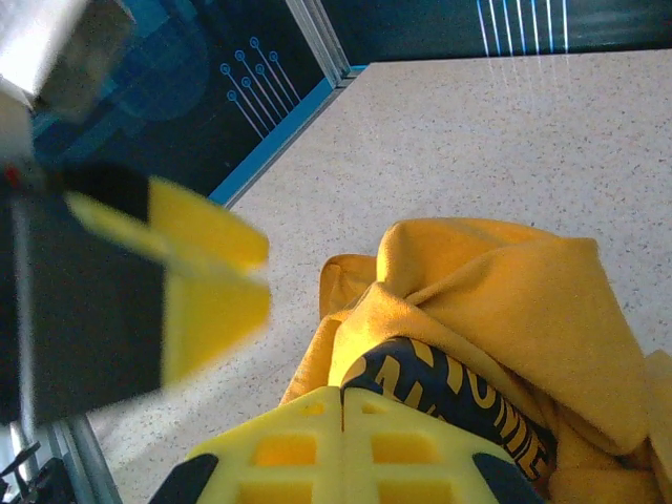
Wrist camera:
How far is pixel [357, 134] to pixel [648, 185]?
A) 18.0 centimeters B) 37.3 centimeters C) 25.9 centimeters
B) 37.3 centimeters
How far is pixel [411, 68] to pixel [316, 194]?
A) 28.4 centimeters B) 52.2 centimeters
A) 28.4 centimeters
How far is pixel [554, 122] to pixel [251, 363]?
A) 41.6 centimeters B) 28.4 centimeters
A) 41.6 centimeters
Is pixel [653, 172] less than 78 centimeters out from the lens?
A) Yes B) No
A) Yes
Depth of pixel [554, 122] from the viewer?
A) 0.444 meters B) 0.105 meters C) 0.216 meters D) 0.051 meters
A) 0.444 meters
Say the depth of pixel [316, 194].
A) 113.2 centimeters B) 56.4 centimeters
B) 56.4 centimeters
